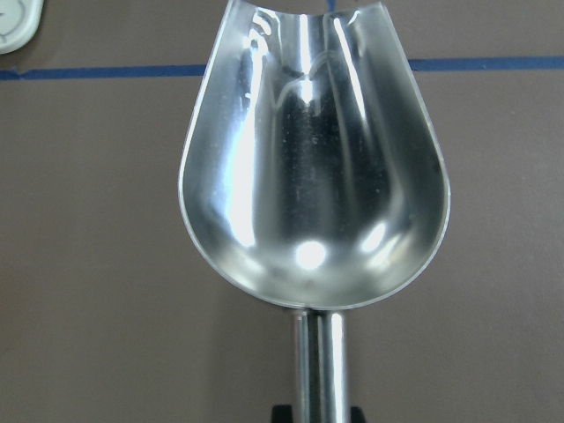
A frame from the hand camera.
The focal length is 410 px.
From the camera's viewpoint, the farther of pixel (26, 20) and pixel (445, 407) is pixel (26, 20).
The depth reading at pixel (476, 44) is 300 mm.
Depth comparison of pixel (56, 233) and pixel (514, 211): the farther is pixel (56, 233).
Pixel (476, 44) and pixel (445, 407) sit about 254 mm from each other.
